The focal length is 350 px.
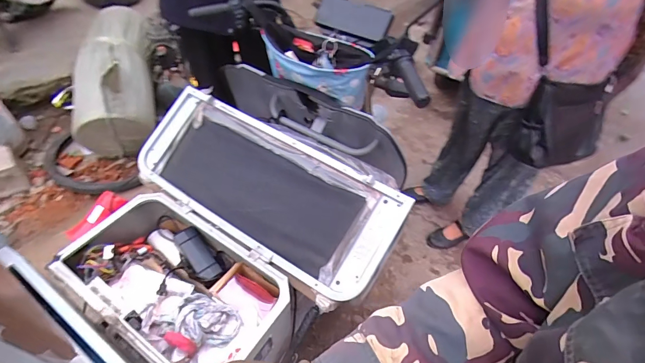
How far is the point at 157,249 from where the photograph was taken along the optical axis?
3.291 ft

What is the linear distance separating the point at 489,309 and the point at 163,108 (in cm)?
189.3

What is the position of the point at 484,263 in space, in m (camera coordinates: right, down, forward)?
(0.150, 0.076, 0.325)

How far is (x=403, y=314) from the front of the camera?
332mm

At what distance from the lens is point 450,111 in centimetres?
233.1

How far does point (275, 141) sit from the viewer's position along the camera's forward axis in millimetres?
955

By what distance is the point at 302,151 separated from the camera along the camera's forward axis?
925mm

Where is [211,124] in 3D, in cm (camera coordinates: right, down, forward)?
(-32.2, -16.4, 101.0)

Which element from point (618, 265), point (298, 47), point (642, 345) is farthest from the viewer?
point (298, 47)

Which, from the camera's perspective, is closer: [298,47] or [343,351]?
[343,351]

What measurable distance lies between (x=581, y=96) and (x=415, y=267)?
33.59 inches

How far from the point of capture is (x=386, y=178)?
0.867m

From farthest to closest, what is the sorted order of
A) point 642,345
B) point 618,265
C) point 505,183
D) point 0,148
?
point 0,148 → point 505,183 → point 618,265 → point 642,345

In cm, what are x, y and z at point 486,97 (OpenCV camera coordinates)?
(47.4, -24.2, 101.0)

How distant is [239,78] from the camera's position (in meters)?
1.094

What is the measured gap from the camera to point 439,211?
1.665 meters

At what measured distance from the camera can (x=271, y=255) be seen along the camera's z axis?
0.846m

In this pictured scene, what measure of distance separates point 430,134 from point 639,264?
6.313ft

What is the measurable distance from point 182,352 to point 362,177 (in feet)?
1.879

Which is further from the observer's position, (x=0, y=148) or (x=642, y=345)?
(x=0, y=148)

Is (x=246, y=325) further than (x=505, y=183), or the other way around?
(x=505, y=183)

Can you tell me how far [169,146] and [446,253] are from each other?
1.183 metres

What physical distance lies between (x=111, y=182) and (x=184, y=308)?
1.027m
